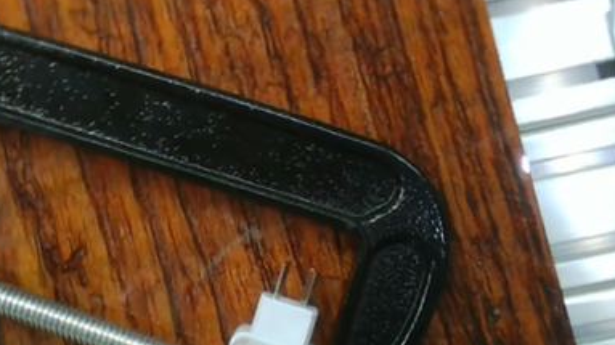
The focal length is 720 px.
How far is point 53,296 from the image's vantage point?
353 mm

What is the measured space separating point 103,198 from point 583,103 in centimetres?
23.3

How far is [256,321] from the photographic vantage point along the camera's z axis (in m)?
0.334

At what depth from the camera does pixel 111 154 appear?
1.123 feet

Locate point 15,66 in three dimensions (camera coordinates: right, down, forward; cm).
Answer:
(-14.0, -5.1, 34.3)

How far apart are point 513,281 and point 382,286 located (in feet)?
0.208

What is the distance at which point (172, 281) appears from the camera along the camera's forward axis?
352 millimetres

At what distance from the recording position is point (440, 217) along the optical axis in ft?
1.104

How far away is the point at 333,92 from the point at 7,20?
0.543 ft

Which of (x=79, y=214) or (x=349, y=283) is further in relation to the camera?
(x=79, y=214)

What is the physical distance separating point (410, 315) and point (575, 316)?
79mm

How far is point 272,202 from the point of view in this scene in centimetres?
33.9

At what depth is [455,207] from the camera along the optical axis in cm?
34.9

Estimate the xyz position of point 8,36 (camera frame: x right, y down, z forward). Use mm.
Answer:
(-143, -66, 344)

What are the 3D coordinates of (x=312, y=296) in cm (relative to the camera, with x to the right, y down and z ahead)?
(0.2, 6.0, 35.0)

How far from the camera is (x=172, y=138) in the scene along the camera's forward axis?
341 mm

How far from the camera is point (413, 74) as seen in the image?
1.147 feet

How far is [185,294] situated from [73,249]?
2.38 inches

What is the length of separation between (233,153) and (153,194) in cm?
4.7
